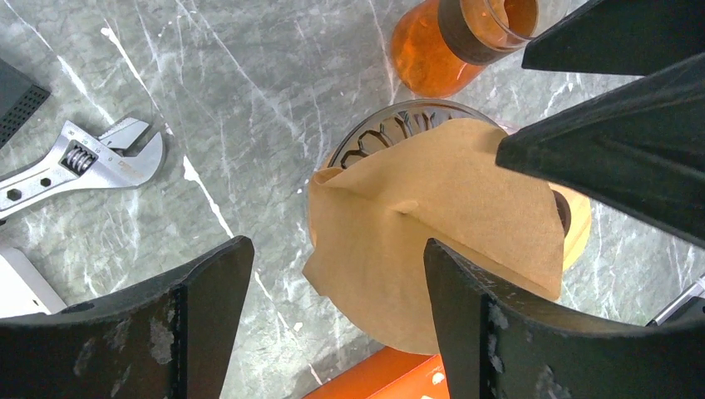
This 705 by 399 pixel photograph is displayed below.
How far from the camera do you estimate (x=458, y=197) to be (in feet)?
0.478

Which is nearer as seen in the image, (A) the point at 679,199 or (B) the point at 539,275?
(A) the point at 679,199

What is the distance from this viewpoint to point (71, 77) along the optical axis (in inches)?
10.60

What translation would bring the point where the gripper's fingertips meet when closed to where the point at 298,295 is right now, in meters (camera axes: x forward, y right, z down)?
(0.174, -0.041, 0.067)

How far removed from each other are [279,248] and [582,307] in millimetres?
363

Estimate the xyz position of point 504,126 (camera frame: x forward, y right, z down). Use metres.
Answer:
(0.385, 0.164, -0.081)

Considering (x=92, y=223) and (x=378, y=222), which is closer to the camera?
(x=378, y=222)

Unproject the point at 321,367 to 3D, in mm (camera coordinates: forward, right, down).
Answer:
(331, -28, 154)

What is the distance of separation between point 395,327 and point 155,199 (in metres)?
0.233

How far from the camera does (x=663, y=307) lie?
1.525ft

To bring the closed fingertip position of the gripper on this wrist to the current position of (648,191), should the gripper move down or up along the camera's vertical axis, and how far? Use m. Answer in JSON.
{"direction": "up", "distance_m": 0.021}

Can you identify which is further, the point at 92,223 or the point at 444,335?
the point at 92,223

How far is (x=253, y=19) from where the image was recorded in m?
0.307

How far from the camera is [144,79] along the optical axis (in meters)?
0.283

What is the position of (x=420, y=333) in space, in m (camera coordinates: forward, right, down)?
(0.145, 0.028, 0.053)

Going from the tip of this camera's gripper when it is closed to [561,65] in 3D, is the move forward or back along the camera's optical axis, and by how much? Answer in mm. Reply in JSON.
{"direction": "forward", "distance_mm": 31}

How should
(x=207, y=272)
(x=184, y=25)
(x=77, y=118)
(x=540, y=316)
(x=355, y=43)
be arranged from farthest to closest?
1. (x=355, y=43)
2. (x=184, y=25)
3. (x=77, y=118)
4. (x=207, y=272)
5. (x=540, y=316)

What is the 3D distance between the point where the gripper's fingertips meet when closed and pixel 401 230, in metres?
0.028

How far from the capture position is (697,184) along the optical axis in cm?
11.1

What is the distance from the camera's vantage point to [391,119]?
18.0 cm

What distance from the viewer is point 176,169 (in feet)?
0.958

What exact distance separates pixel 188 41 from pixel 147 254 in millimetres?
176

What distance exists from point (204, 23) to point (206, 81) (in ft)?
0.159

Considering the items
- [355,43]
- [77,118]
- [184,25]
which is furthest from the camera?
[355,43]

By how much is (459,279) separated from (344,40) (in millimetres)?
289

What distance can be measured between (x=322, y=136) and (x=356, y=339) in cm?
19.3

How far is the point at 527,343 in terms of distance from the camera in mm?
62
